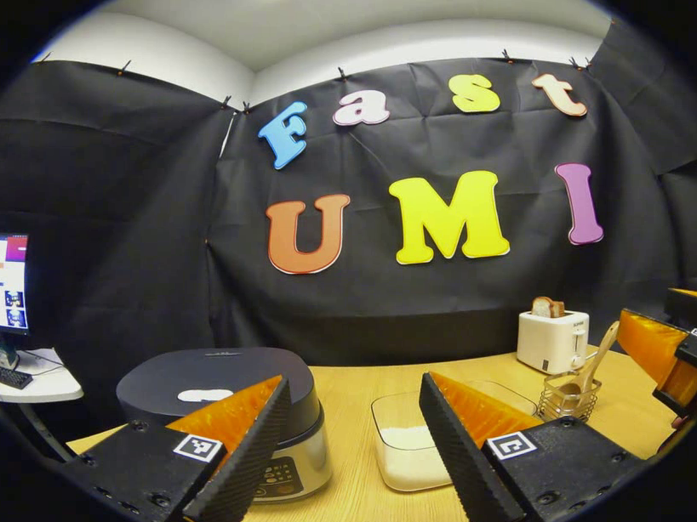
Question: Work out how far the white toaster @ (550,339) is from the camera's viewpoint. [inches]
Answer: 18.2

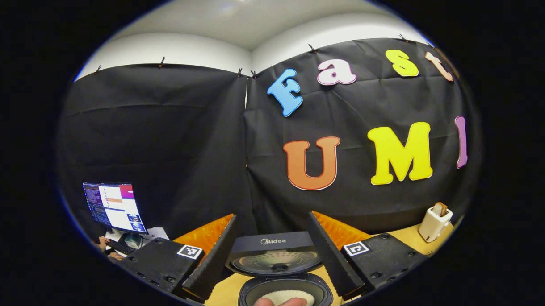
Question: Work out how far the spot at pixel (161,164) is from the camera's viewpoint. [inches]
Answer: 24.4

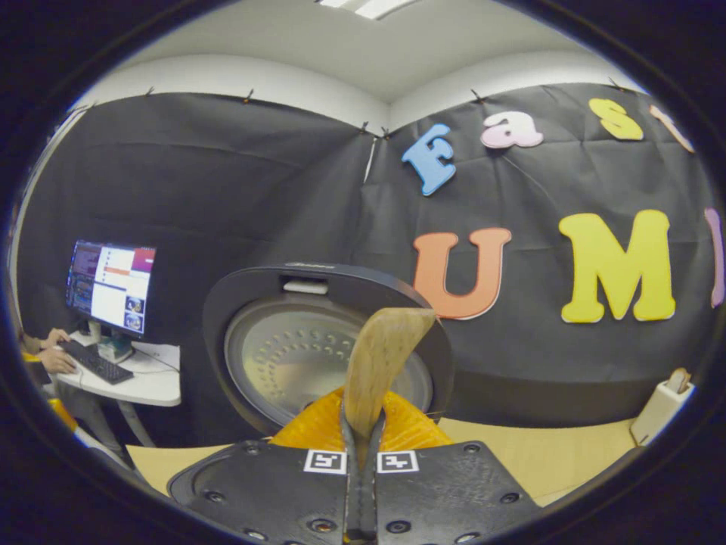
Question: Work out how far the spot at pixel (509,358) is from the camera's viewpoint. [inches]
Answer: 21.8

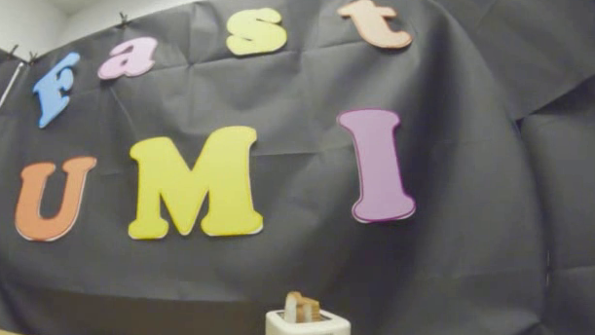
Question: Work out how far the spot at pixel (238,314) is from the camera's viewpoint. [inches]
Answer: 26.1

